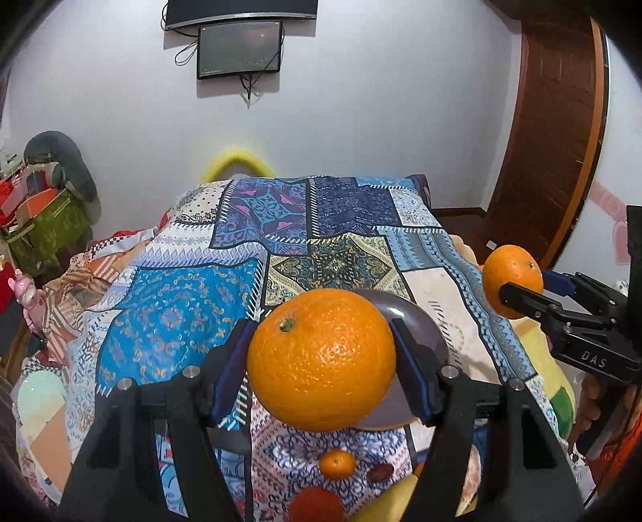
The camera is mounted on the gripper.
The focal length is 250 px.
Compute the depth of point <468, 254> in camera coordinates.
approximately 527mm
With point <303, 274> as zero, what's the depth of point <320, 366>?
approximately -327mm
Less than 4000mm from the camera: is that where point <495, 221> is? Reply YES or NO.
YES
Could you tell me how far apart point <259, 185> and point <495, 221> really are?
approximately 2119mm
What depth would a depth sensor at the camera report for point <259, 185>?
approximately 577mm
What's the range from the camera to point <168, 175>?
approximately 1076mm
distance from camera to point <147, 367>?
approximately 215mm
